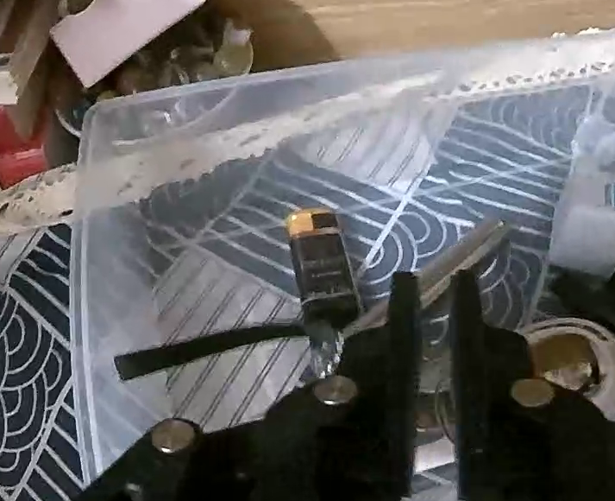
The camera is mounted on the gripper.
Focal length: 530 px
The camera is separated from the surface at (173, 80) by two hundred thirty-five millimetres.
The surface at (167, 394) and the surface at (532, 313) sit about one hundred fifty-two millimetres from each other.
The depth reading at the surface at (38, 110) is two hundred nineteen millimetres.
